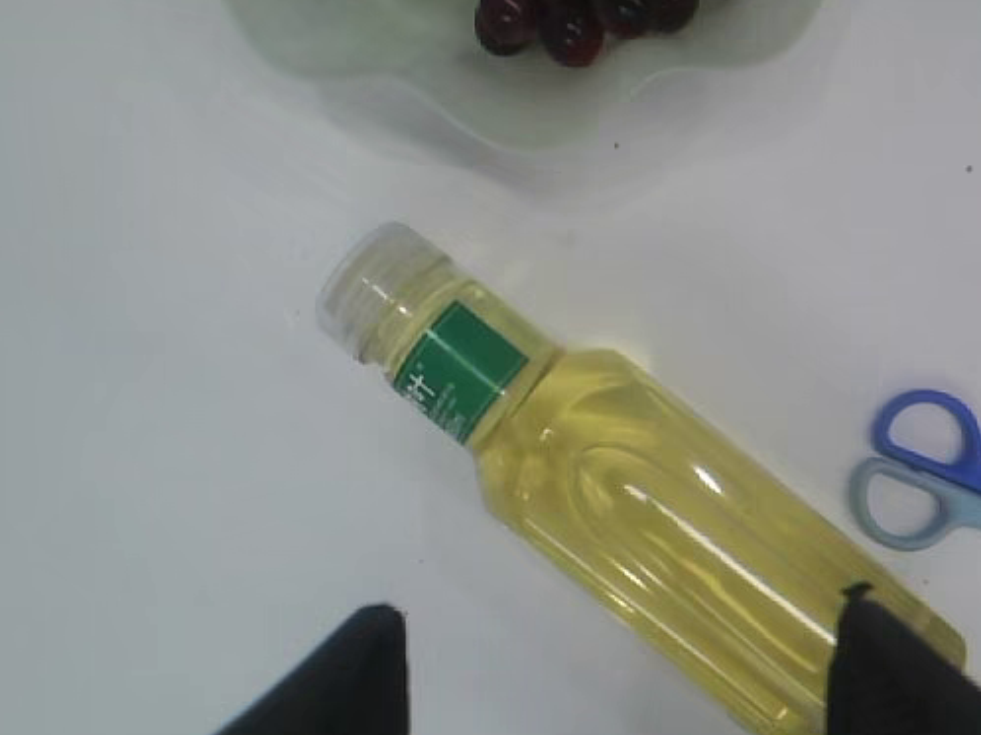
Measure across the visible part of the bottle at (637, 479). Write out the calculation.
Real size: about 5.6 cm
Edge pixels: (563, 568), (693, 414)
Size in pixels = sqrt((693 - 563)^2 + (568 - 414)^2) = 202 px
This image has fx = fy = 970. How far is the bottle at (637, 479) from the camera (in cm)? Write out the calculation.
Depth = focal length * real size / size in pixels = 970 * 5.6 / 202 = 26.9 cm
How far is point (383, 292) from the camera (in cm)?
27.2
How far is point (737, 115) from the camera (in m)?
0.319
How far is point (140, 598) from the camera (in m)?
0.318
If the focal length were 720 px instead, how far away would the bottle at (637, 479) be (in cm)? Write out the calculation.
Depth = focal length * real size / size in pixels = 720 * 5.6 / 202 = 20.0 cm
